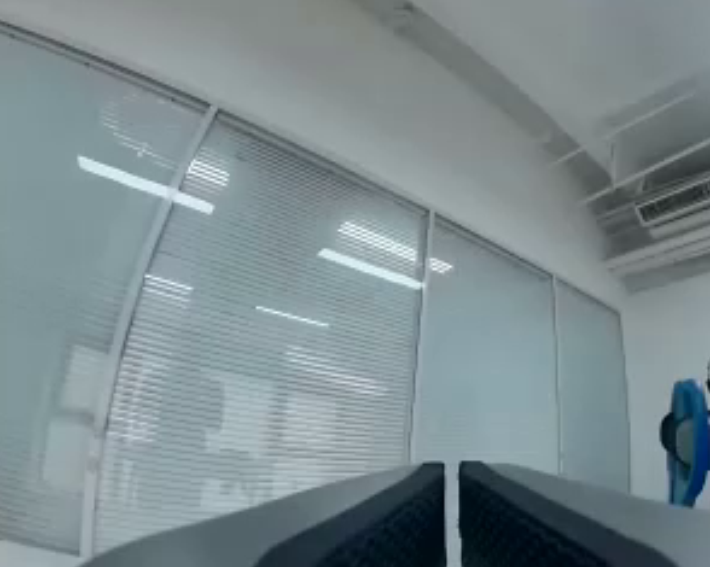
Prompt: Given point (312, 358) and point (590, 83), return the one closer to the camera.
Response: point (312, 358)

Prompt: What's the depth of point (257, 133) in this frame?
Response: 1.44 metres

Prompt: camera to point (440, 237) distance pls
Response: 1.78 metres

